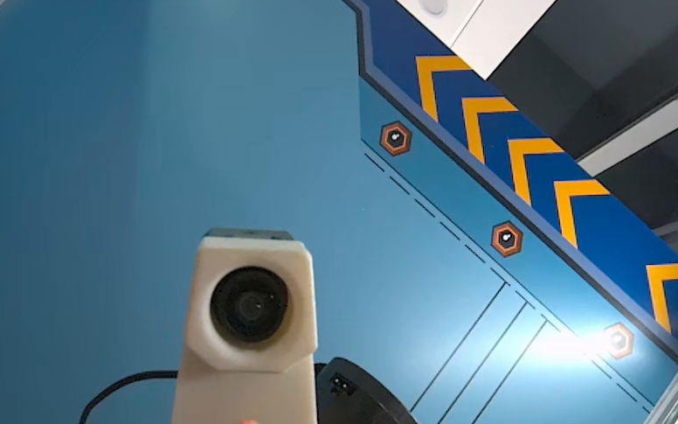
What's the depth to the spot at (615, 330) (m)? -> 0.834 meters
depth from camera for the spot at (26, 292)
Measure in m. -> 0.684 meters
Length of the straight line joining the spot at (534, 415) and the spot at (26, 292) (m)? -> 0.668 meters
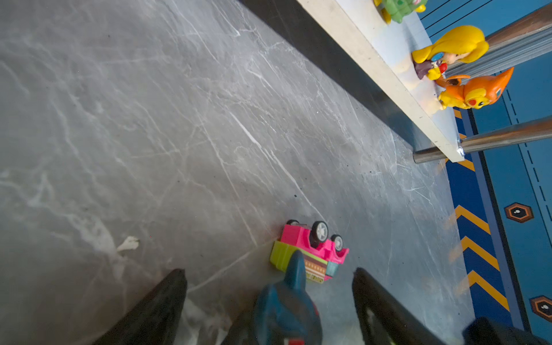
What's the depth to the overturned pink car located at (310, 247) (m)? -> 0.125 meters
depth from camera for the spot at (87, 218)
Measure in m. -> 0.082 meters
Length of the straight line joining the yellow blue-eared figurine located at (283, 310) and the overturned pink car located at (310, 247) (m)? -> 0.041 meters
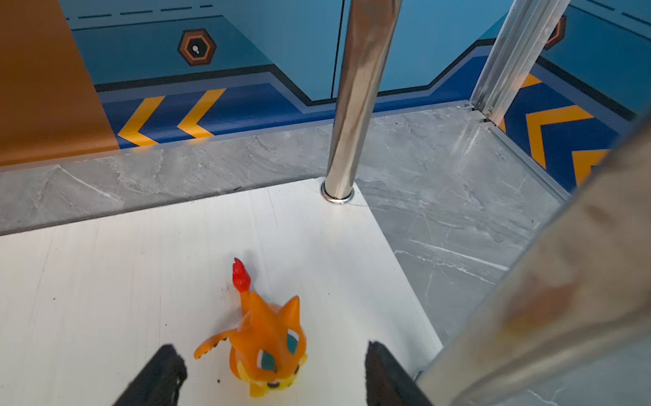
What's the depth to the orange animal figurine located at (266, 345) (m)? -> 0.156 meters
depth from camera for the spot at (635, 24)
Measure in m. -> 0.403 meters
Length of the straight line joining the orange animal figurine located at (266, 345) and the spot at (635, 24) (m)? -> 0.506 meters
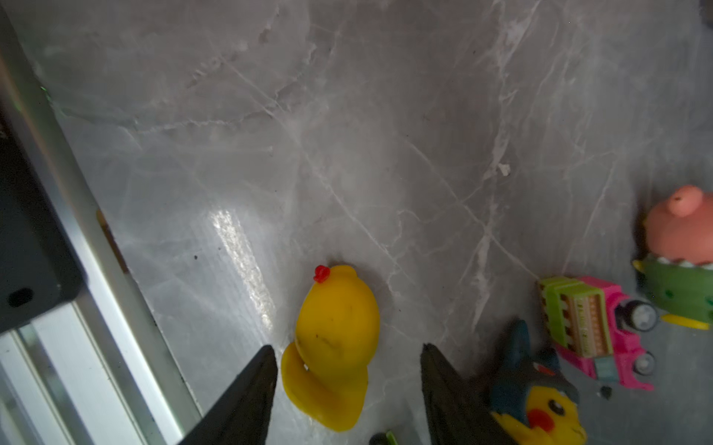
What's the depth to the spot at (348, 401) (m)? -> 0.105 meters
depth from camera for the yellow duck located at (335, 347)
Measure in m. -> 0.097 meters
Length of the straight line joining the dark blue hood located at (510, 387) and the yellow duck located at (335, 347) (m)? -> 0.088 meters
